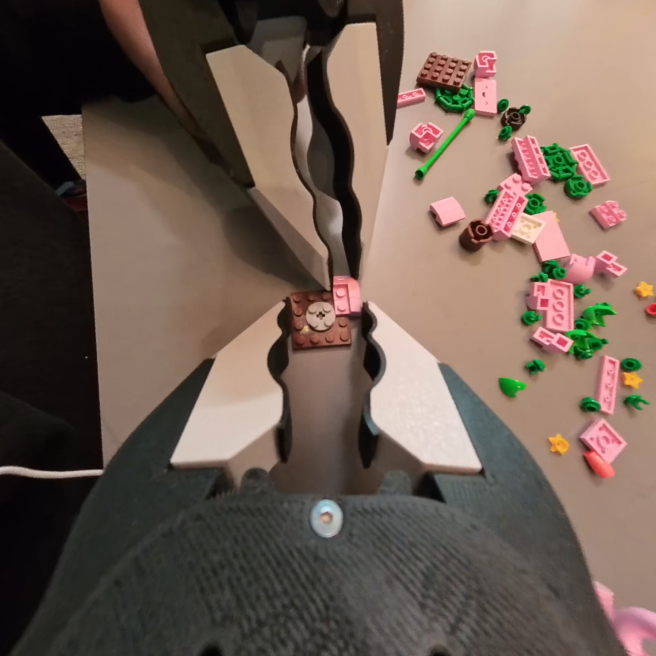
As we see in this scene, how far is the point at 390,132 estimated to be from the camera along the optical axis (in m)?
0.124

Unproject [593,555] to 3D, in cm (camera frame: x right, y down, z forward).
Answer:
(13.0, 11.1, 13.5)

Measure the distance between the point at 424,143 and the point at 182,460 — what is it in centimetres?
22.1

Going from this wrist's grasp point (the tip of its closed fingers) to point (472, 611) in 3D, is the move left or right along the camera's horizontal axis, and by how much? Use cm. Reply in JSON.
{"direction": "right", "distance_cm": 2.1}

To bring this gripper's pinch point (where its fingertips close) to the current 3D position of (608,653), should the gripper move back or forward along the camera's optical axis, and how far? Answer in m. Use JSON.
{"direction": "back", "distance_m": 0.114}

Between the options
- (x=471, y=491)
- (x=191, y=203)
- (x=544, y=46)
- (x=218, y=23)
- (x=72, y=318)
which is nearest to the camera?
(x=471, y=491)

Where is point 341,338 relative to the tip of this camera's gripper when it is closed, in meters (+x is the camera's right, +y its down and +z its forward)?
(0.007, 0.020, -0.003)

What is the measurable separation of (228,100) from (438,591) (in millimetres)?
142

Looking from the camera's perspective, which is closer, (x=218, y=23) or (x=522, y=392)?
(x=218, y=23)

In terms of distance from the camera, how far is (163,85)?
0.126 metres

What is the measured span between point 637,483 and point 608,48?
1.080ft

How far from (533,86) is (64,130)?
132.3 centimetres

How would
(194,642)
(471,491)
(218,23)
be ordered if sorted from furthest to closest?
1. (218,23)
2. (471,491)
3. (194,642)

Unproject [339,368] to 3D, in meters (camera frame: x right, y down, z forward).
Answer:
(0.006, 0.022, 0.150)

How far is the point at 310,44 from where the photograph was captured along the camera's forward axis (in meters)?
0.116

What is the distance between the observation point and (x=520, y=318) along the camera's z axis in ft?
0.536

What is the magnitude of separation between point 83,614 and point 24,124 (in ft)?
1.418

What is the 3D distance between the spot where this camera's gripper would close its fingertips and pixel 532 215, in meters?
0.147

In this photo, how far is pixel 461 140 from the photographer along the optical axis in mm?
194

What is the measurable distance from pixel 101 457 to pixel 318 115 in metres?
0.192

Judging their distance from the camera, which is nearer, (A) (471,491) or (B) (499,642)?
(B) (499,642)

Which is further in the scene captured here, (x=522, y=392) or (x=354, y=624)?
(x=522, y=392)

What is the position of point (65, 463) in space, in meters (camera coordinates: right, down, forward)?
(-0.119, 0.061, 0.124)

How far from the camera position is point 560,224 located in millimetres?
181

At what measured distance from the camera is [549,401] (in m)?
0.152

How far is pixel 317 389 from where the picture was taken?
147 mm

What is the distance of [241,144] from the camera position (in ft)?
0.340
